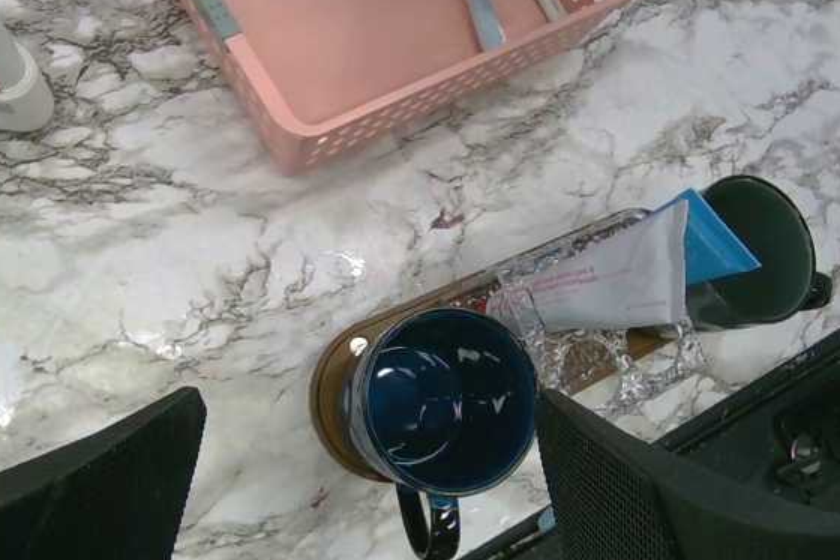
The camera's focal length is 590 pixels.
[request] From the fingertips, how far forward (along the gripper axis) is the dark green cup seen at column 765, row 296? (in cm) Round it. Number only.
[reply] 16
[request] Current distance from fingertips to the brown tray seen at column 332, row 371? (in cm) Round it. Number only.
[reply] 20
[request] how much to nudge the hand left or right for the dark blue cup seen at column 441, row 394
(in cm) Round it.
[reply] right 3
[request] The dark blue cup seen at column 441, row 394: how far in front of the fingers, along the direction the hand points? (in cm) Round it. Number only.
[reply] 11
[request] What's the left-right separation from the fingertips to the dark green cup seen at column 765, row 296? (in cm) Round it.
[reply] right 24
